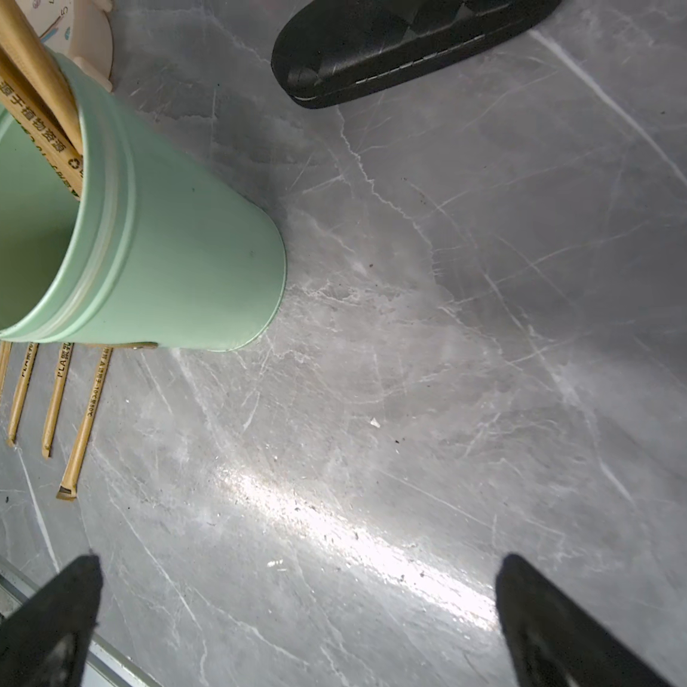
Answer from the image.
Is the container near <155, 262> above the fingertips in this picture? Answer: Yes.
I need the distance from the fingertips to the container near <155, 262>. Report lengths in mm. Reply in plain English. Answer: From the fingertips, the distance to the container near <155, 262> comes to 121 mm.
